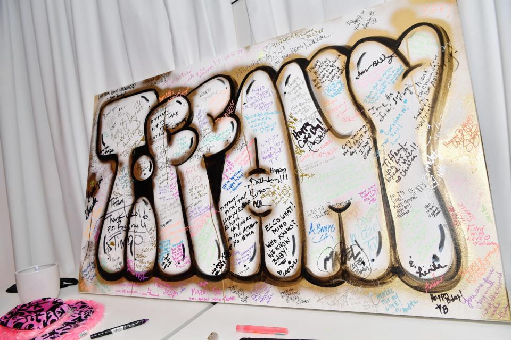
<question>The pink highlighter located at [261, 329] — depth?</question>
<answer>114.0 centimetres</answer>
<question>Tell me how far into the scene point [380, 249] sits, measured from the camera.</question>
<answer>118.9 centimetres</answer>
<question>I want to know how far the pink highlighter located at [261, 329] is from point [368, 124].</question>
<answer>59.3 centimetres</answer>
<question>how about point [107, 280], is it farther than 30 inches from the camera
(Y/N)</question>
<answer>Y</answer>
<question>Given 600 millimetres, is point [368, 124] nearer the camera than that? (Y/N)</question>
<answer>N</answer>
